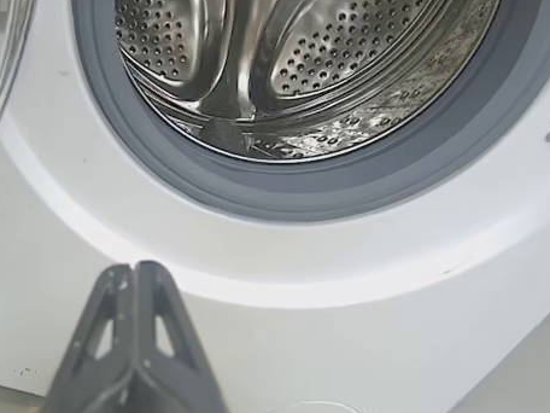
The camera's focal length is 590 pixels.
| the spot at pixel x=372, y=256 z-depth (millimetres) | 546 |
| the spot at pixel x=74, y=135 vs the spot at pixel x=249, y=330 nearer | spot at pixel x=74, y=135 |
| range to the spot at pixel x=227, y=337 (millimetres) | 564 |
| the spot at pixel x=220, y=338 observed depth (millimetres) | 561 |
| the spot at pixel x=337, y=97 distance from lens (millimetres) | 830 |
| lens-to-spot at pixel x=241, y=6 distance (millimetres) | 796 |
